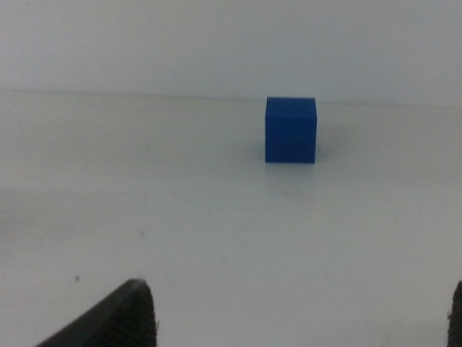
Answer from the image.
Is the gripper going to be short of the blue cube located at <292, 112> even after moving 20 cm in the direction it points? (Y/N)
Y
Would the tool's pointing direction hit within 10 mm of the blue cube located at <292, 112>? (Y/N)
N
